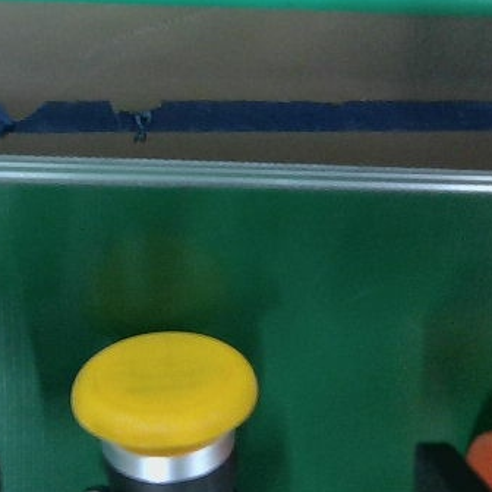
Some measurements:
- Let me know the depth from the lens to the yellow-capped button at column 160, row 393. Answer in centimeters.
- about 14.1 cm
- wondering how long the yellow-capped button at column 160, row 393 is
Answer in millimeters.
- about 40 mm
